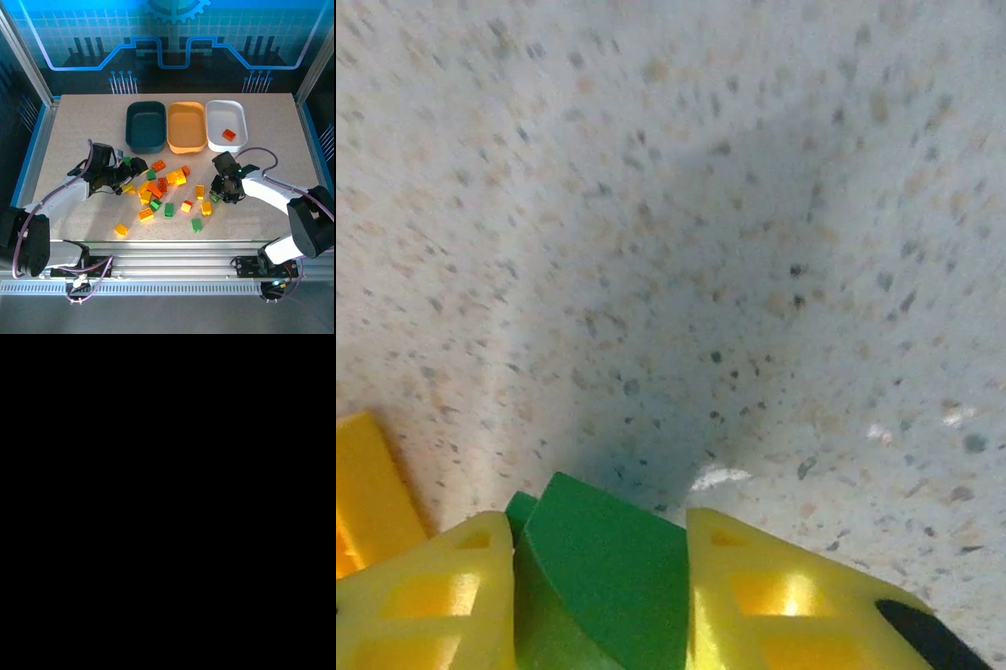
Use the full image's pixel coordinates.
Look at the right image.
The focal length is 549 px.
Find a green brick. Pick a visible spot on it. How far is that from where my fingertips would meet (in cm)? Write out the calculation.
Where the fingertips would meet: at (602, 543), depth ~ 9.3 cm
Green brick: at (606, 551), depth ~ 8.1 cm
Ahead = object depth - fingertip depth = 8.1 - 9.3 = -1.2 cm
Right of the fingertips ~ 0.0 cm
Down from the fingertips ~ -0.3 cm
Straight-line distance = sqrt(ahead**2 + right**2 + down**2) = sqrt((-1.2)**2 + 0.0**2 + (-0.3)**2) = 1.2 cm
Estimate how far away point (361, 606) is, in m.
0.062
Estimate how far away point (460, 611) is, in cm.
7.1
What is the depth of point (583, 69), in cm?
9.5
